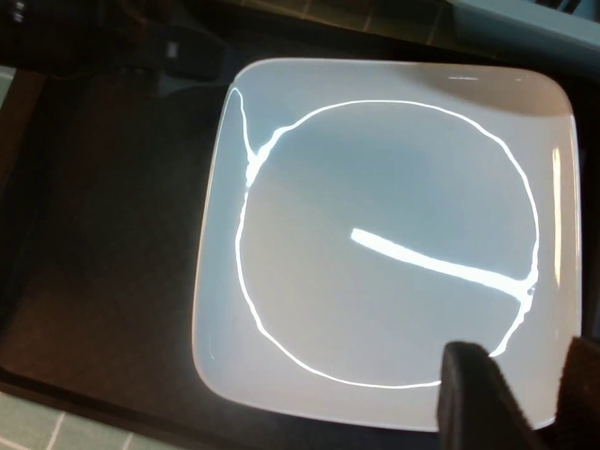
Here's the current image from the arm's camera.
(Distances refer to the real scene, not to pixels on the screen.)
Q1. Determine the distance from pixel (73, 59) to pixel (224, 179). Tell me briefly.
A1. About 12.8 cm apart.

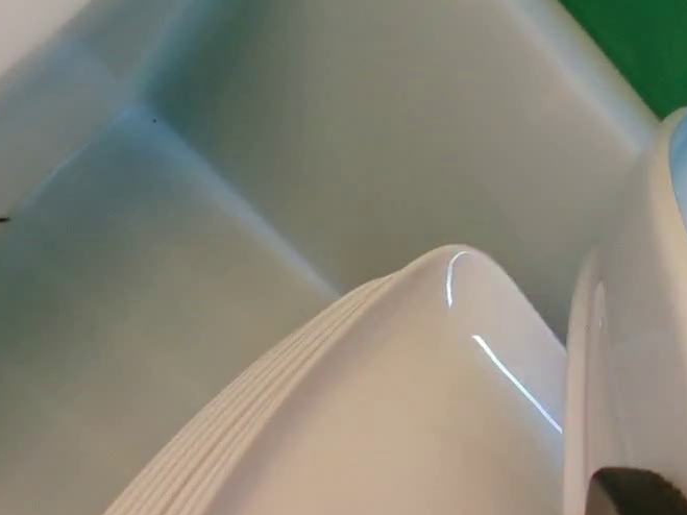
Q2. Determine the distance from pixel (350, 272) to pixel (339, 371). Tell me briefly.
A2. About 11.5 cm apart.

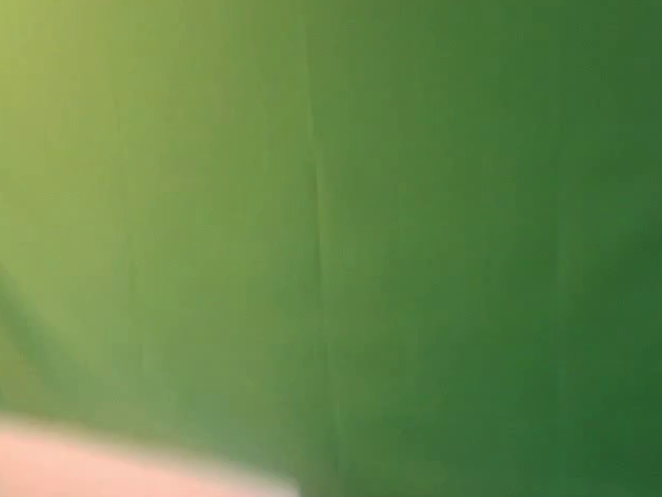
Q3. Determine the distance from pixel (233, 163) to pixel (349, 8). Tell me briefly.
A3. About 15.6 cm apart.

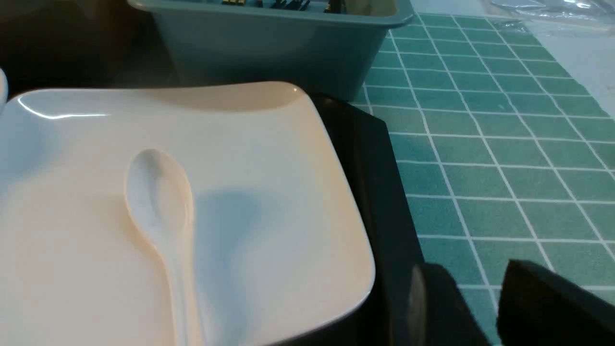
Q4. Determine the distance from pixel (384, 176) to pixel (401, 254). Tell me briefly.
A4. About 6.8 cm apart.

